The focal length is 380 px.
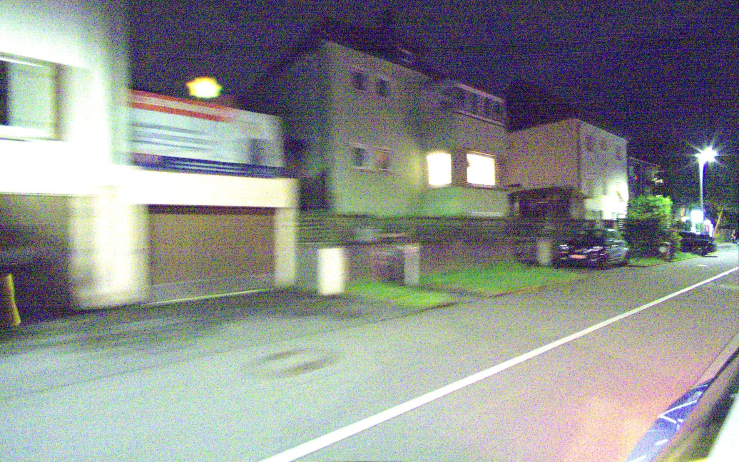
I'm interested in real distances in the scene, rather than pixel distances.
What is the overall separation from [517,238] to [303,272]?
35.2ft

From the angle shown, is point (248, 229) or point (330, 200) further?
point (330, 200)

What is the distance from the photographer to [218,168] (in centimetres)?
901

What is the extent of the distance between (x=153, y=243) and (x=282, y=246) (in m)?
3.09

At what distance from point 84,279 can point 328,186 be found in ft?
24.9

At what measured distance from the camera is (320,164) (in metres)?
13.7

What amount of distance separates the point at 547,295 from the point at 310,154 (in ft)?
30.8

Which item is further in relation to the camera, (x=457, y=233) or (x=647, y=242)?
(x=647, y=242)

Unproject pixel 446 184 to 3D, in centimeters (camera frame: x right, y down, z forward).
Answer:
(329, -160, 1533)

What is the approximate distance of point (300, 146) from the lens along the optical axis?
1448cm

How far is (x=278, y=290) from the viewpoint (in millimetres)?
9445

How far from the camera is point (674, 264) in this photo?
52.4 feet

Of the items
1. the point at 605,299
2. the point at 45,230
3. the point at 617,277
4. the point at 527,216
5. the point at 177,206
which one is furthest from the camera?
the point at 527,216

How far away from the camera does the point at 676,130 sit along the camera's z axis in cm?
4534

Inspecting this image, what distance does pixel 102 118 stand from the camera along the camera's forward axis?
298 inches

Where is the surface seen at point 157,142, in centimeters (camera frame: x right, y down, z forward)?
(-449, -175, 830)

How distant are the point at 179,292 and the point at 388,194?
28.0 ft

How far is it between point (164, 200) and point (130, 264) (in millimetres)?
1443

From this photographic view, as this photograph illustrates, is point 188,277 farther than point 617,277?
No

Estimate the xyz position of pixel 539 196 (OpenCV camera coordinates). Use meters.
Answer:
(9.31, -1.55, 20.36)

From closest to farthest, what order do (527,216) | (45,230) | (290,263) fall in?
(45,230) → (290,263) → (527,216)

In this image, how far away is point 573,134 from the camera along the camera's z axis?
21.8m

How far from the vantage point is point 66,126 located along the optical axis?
720cm
